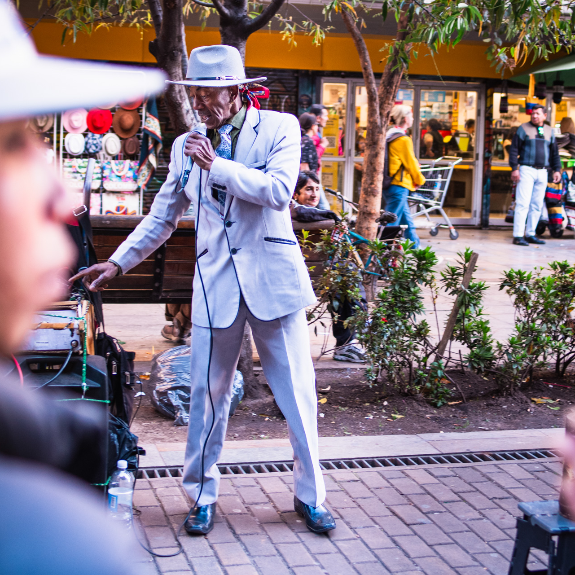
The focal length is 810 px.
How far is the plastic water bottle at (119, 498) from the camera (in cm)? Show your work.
Edge pixels: (125, 460), (121, 523)
Physical size ≈ 28.1 cm
Size in pixels = sqrt((125 - 121)^2 + (523 - 460)^2) = 63 px
Distance from the camera = focal length * physical size / size in pixels = 810 * 28.1 / 63 = 361.3 cm
